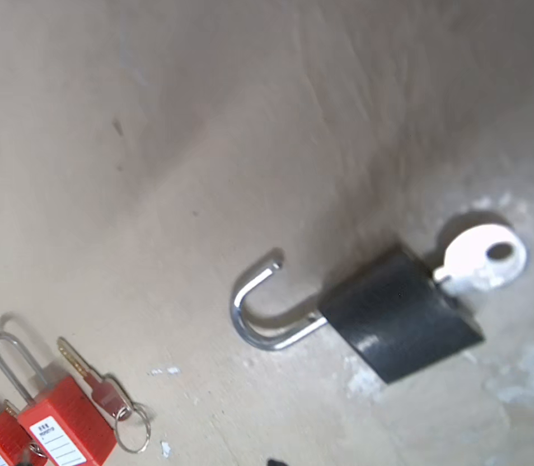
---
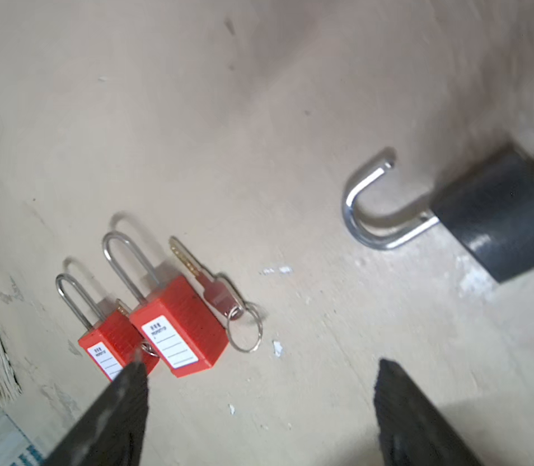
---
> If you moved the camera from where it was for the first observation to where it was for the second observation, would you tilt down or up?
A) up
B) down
B
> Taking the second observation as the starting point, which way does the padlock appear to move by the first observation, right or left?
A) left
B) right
A
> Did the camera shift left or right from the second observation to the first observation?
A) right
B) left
A
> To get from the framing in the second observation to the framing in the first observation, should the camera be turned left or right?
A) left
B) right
B
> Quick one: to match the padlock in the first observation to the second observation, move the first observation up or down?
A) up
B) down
A
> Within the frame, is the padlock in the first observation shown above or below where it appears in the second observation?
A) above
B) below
B
